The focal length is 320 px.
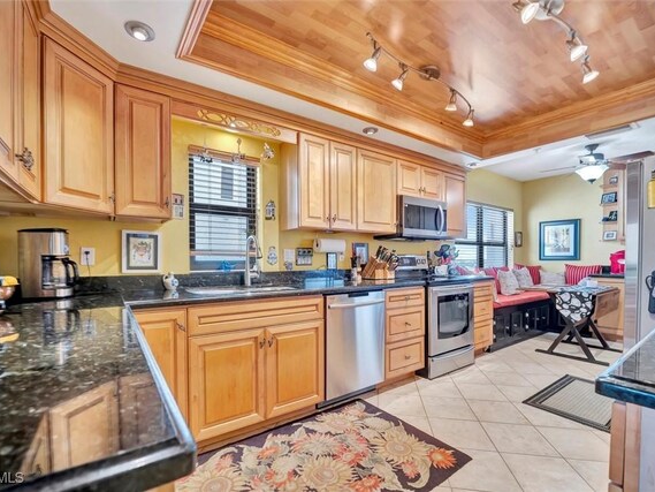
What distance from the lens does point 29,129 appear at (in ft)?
4.29

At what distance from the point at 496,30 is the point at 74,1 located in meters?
2.34

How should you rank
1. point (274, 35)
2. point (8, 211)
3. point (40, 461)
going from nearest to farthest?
1. point (40, 461)
2. point (8, 211)
3. point (274, 35)

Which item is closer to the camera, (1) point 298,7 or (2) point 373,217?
(1) point 298,7

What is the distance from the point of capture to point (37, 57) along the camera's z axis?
4.59 ft

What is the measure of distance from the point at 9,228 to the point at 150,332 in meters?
1.04

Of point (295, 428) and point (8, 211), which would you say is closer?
point (8, 211)

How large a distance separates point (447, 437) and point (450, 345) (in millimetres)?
1234

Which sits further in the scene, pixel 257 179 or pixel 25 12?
pixel 257 179

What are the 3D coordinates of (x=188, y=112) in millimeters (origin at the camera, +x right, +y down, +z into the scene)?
(-942, -899, 2102)

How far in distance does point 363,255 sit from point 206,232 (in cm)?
164

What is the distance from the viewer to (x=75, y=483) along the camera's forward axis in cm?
33

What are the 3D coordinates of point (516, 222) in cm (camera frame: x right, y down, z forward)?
(344, -42, 601)

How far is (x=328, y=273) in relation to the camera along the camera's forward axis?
10.3ft

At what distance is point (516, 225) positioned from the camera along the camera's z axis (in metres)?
6.01

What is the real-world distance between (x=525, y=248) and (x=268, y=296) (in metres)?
5.70

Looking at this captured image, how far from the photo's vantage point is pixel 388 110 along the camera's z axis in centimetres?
284

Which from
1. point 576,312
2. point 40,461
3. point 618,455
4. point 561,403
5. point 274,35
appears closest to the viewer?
point 40,461

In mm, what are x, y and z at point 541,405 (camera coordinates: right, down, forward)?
(1623, 1210, 2509)

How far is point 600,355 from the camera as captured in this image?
12.4ft

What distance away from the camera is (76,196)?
1616 mm

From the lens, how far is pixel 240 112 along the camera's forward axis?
2307 millimetres

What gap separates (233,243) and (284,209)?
1.77 feet
